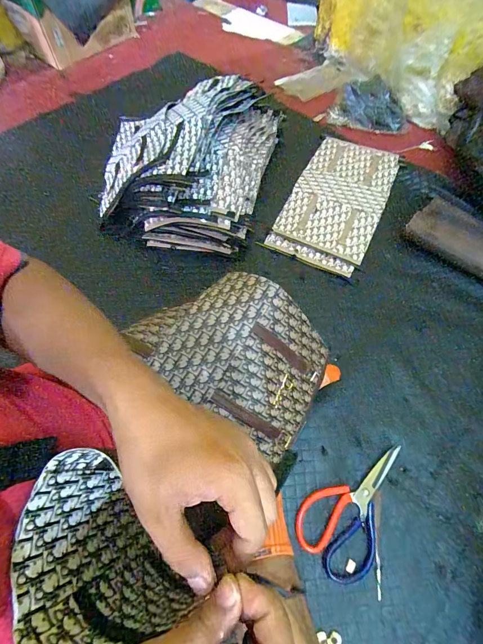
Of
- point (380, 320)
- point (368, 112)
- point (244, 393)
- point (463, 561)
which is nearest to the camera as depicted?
point (244, 393)

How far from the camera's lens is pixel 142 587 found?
1.063ft

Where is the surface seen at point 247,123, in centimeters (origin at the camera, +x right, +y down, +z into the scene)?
(1.6, -49.0, 82.2)

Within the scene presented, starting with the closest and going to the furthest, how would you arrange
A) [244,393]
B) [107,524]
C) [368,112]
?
[107,524] → [244,393] → [368,112]

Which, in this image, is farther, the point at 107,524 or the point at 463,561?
the point at 463,561

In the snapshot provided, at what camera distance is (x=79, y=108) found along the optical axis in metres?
1.166

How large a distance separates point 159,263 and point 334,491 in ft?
2.043

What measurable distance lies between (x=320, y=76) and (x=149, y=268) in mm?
958

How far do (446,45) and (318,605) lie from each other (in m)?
1.365

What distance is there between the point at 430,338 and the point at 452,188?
40.2 centimetres

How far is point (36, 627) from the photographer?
9.10 inches

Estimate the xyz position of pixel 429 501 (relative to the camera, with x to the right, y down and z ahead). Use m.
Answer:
(0.306, 0.293, 0.544)

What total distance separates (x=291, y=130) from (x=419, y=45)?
0.420m

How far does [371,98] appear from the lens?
3.056 ft

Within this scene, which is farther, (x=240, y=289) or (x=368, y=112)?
(x=368, y=112)

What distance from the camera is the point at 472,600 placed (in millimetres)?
484

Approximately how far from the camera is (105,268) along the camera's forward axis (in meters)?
0.861

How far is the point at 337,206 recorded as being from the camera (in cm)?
87.5

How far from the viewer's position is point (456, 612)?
0.477 meters

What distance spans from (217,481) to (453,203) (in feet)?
2.903

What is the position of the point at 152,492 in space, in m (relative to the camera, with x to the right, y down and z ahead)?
(-0.054, 0.104, 0.203)

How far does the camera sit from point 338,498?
0.531 m

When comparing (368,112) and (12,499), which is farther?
(368,112)
